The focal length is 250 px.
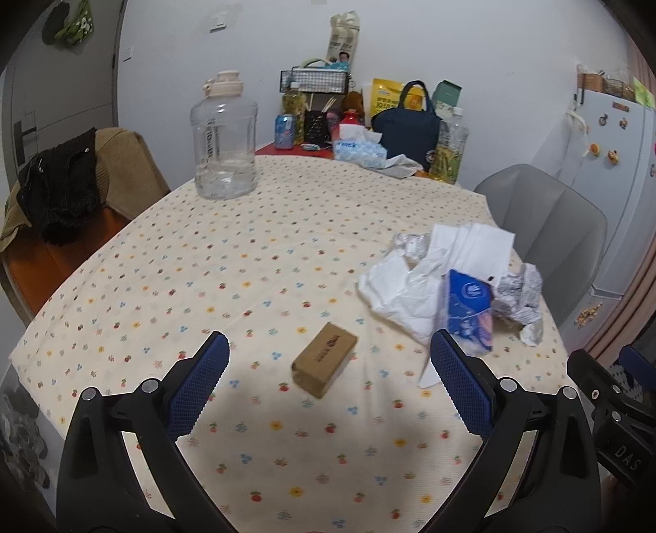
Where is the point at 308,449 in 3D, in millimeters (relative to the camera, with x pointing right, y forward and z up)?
(-13, 132, -123)

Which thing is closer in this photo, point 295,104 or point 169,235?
point 169,235

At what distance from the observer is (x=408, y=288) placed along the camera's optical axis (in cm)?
21.8

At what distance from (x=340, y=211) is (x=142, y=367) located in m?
0.35

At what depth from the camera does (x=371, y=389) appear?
174mm

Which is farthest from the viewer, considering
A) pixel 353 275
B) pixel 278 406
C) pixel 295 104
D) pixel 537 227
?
pixel 295 104

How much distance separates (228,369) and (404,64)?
3.780ft

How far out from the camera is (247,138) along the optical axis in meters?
0.38

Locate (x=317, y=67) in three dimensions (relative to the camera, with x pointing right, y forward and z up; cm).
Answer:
(-3.9, 78.0, 77.0)

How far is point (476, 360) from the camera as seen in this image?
80 millimetres

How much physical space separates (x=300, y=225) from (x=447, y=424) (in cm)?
30.5

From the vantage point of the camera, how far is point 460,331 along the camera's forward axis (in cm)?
17.7

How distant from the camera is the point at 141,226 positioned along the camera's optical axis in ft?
1.02

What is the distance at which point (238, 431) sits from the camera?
0.14 metres

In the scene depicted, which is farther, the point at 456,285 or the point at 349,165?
the point at 349,165

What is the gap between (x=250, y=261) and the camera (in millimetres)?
280

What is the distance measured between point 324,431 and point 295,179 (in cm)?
46.8
